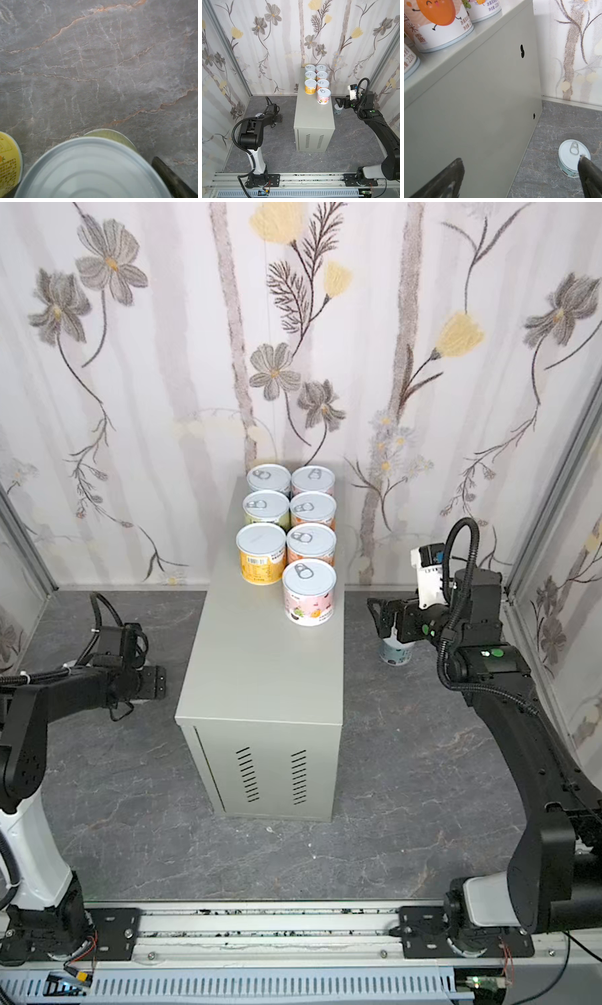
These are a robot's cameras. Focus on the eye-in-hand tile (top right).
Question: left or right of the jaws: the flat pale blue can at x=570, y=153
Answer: right

